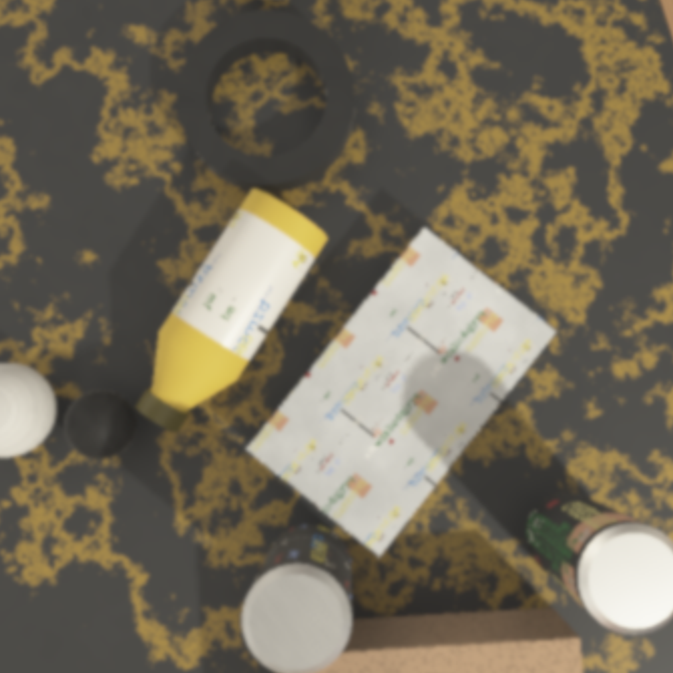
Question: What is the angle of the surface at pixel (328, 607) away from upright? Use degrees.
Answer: 88

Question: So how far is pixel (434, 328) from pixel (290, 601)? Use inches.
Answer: 7.5

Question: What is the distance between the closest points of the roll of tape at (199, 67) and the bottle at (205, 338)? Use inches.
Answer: 0.2

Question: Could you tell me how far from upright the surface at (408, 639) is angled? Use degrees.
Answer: 2

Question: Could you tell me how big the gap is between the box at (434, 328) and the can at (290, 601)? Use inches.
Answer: 0.4

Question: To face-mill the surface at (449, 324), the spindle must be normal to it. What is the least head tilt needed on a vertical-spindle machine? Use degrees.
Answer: 0

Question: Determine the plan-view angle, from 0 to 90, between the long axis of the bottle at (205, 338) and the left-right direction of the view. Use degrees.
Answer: 57

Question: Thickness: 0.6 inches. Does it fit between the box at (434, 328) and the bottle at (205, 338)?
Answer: yes

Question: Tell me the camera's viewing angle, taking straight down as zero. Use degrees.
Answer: 4

